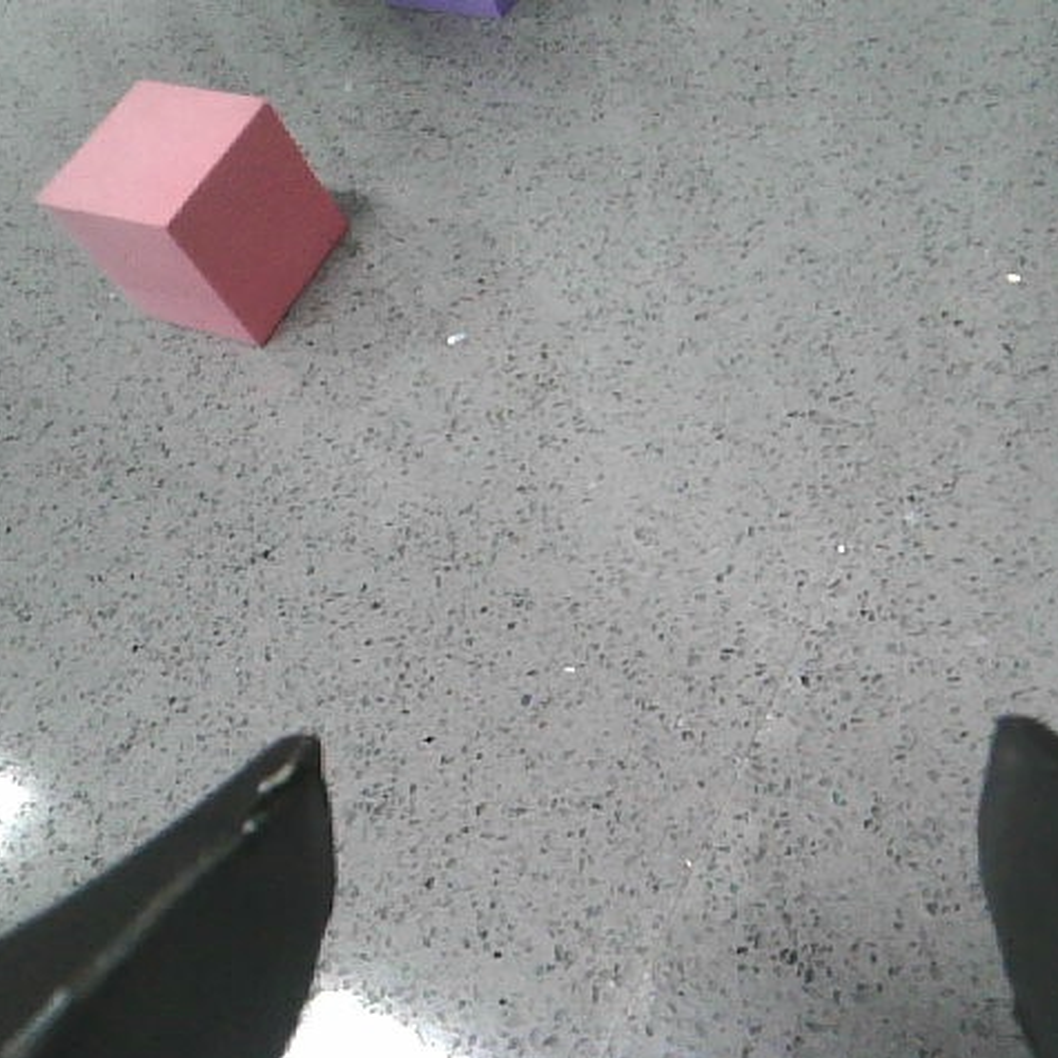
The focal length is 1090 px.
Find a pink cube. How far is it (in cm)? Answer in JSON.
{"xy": [192, 194], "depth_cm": 34.6}
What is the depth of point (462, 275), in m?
0.387
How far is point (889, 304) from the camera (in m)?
0.342
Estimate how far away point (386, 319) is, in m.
0.384
